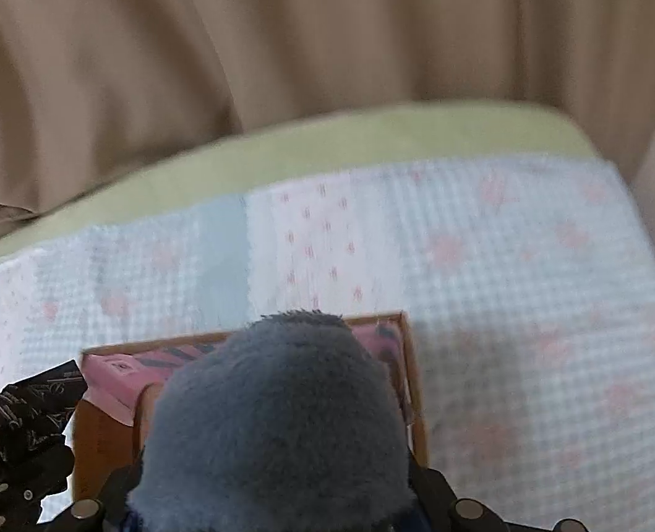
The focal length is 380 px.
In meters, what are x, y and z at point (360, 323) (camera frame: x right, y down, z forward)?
(0.026, 0.044, 0.295)

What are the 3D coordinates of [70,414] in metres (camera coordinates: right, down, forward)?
(-0.136, 0.075, 0.158)

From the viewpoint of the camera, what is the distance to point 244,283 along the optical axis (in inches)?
17.51

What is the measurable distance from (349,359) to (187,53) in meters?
0.612

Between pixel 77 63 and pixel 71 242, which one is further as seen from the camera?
pixel 71 242

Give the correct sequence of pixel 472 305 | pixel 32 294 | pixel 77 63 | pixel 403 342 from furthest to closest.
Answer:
pixel 32 294 → pixel 77 63 → pixel 472 305 → pixel 403 342

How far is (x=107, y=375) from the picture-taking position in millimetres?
341

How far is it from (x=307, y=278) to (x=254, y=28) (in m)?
0.382

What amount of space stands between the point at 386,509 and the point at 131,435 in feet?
1.263

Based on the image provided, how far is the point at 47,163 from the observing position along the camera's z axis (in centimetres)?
55.2

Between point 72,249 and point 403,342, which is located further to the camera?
point 72,249

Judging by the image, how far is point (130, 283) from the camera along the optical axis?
0.476 m

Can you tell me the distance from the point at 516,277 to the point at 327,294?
0.215 metres

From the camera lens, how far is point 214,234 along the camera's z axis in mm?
490

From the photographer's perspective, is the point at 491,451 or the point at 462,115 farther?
the point at 462,115

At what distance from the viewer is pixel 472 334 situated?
0.370 m

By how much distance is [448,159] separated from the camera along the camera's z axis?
491 mm

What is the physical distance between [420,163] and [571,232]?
0.711 feet

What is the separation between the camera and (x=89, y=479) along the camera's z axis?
0.896 feet

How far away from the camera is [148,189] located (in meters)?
0.578

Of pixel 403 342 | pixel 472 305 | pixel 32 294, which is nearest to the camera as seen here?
pixel 403 342

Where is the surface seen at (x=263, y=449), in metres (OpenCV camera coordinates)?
(-0.012, 0.036, 0.069)

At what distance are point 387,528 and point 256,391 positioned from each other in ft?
0.147
